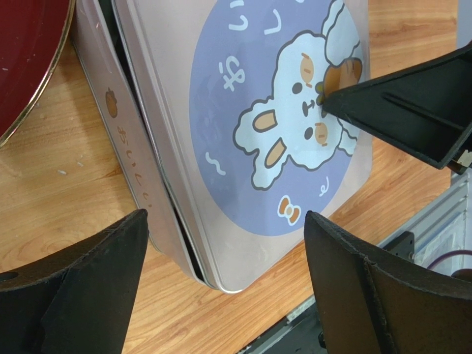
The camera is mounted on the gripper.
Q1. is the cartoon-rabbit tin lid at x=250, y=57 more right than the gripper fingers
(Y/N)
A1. Y

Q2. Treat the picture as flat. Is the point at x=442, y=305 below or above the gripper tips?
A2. below

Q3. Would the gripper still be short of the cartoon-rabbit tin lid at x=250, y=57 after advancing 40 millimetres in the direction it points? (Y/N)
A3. Y

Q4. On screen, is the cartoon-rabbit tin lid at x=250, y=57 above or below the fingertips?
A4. above

